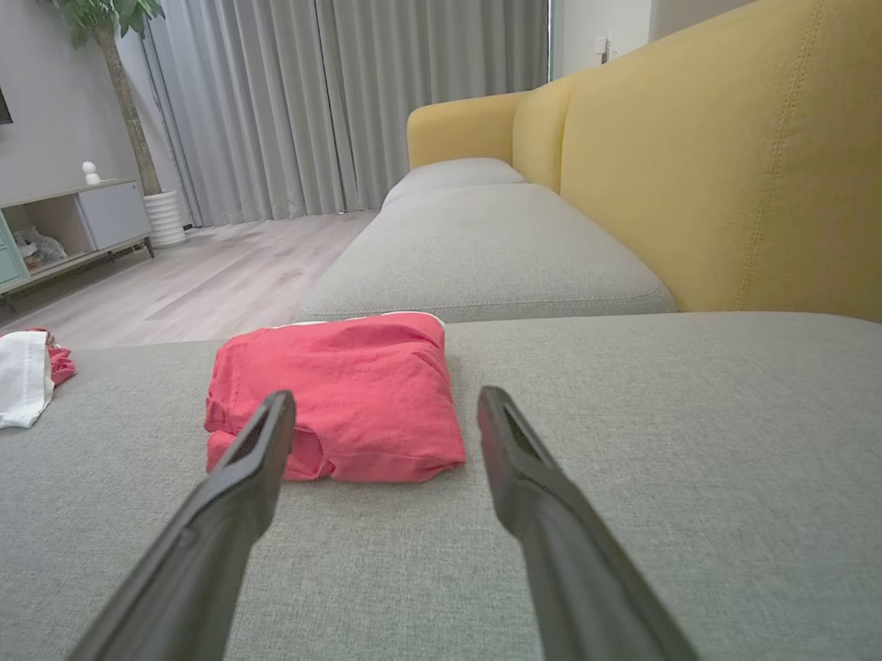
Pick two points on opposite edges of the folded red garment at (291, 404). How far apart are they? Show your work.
True size ≈ 15.1 cm
Edge pixels: (206, 410), (451, 394)
Size in the image = √((451 - 206)² + (410 - 394)²) = 246 px
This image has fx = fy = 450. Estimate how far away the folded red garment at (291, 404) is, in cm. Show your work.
Depth = focal length · true size / size in the image = 450 · 15.1 / 246 = 27.6 cm
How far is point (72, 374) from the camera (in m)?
0.461
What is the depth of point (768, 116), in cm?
46.5
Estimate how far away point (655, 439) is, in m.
0.262
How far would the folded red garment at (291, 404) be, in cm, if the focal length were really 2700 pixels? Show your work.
Depth = focal length · true size / size in the image = 2700 · 15.1 / 246 = 165.7 cm
